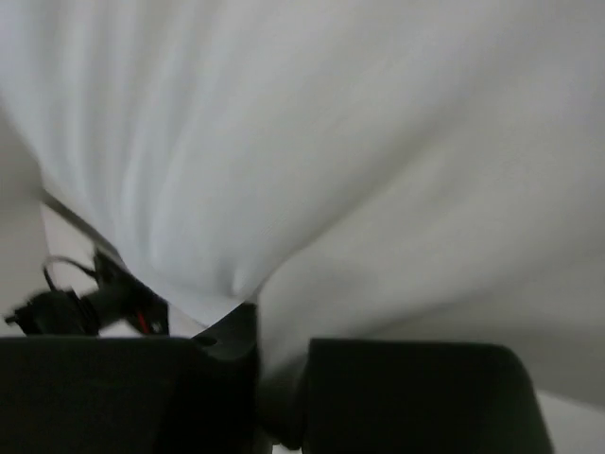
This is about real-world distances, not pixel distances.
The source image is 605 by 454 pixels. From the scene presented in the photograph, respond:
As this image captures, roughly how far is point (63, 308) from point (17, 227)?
31.7cm

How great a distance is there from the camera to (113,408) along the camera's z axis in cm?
3.0

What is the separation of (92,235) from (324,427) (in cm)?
65.0

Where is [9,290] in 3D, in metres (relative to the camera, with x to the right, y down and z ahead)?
(-0.573, 0.127, 0.698)

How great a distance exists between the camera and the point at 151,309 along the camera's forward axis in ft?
1.715

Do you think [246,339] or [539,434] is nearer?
[539,434]

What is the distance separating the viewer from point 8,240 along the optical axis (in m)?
0.665

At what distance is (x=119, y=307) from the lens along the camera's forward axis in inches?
20.76

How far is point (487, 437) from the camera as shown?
0.029 meters

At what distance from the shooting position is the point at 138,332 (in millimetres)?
574

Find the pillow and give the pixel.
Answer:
(331, 141)

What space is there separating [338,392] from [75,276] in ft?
2.553

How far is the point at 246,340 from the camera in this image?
0.074 metres

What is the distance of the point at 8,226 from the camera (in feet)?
2.152

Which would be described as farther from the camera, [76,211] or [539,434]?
[76,211]

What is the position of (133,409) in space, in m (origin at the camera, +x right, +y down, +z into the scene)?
(-0.014, 0.015, 0.030)

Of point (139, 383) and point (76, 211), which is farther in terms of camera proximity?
point (76, 211)

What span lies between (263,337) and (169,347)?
0.046 metres
